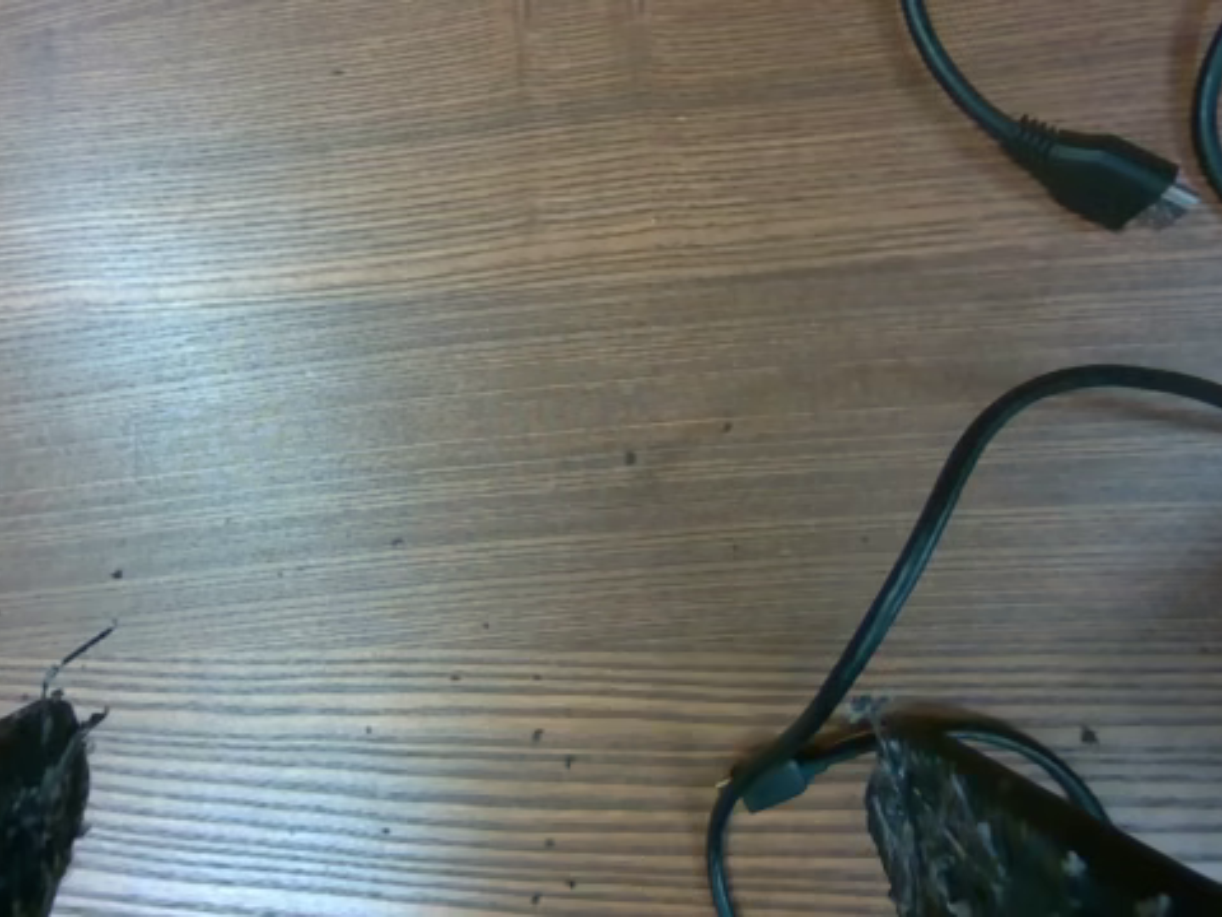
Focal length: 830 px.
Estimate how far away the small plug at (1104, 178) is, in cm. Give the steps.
Actual size ≈ 5.5 cm
Opposite edges: (1014, 133), (1180, 216)
Apparent size = √((1180 - 1014)² + (216 - 133)²) = 186 px
Distance from the camera = focal length × actual size / apparent size = 830 × 5.5 / 186 = 24.5 cm
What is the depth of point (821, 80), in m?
0.255
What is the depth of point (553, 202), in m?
0.268
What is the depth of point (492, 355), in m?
0.274
